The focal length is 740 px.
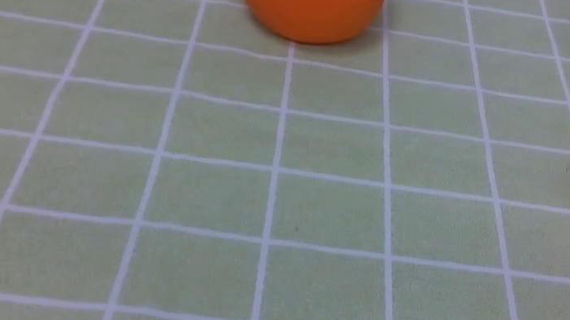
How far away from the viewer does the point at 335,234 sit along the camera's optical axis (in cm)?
28.5

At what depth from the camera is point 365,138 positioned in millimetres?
329

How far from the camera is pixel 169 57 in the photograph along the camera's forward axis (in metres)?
0.35

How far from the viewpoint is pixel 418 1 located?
16.57 inches

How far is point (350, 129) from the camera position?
1.089ft

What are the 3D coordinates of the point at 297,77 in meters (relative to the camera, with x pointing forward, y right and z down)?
(0.355, 0.006, -0.039)

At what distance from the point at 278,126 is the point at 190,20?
8.5 cm

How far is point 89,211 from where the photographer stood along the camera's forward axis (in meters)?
0.28

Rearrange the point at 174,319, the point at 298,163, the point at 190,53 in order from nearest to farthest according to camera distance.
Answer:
1. the point at 174,319
2. the point at 298,163
3. the point at 190,53

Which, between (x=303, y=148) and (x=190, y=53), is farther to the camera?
(x=190, y=53)

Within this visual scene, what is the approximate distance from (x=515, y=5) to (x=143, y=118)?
236 mm

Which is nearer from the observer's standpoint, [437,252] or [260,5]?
[437,252]

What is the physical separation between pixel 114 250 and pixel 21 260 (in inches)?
1.19

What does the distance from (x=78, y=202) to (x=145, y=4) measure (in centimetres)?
13.7

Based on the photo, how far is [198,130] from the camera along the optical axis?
31.9 centimetres

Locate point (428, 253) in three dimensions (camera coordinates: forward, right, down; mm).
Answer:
(284, 56, 37)

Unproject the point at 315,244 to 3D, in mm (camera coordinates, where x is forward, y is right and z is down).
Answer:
(280, 11, 32)

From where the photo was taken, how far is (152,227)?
10.90 inches

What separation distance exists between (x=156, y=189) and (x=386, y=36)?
16.2cm

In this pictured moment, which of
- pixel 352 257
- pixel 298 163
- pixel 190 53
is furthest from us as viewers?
pixel 190 53

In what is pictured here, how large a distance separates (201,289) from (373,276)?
6.4 cm

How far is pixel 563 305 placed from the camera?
272mm
